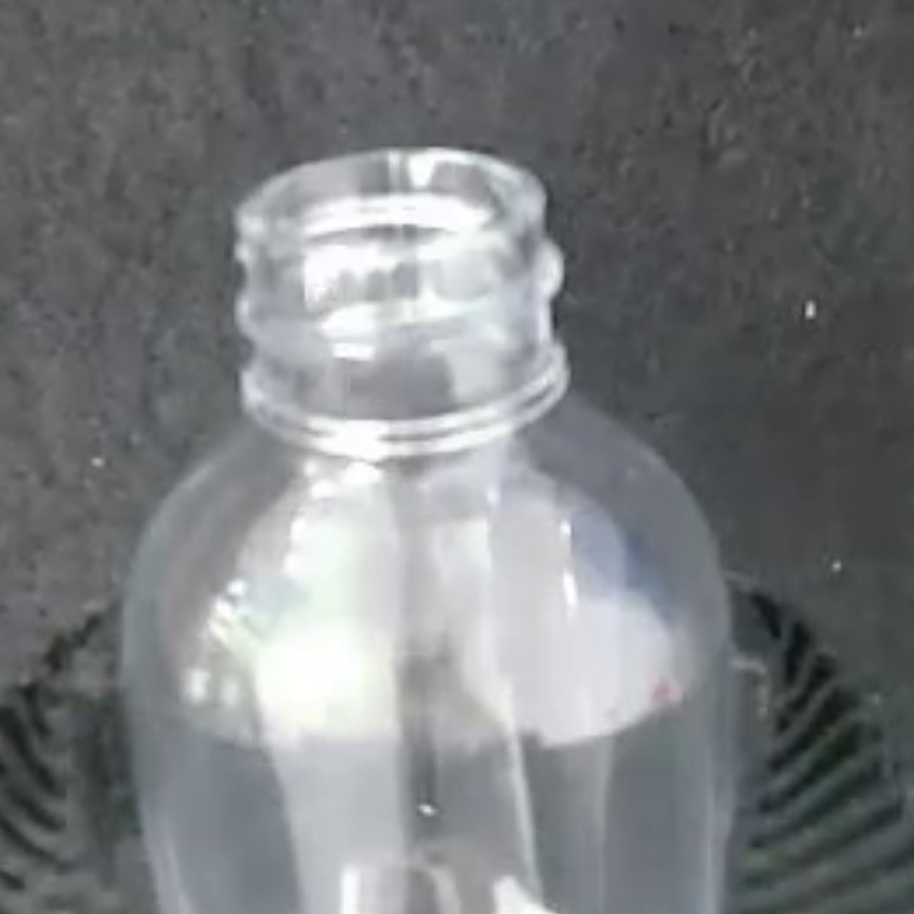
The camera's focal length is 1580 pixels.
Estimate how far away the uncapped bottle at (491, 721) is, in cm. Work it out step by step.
True size ≈ 4.3 cm
Endpoints: (127, 721), (740, 721)
Size in pixels = 740 - 127 = 613 px
Depth = focal length × true size / size in pixels = 1580 × 4.3 / 613 = 11.1 cm
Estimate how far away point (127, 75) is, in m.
0.146
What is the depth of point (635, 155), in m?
0.147
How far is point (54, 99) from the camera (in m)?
0.147
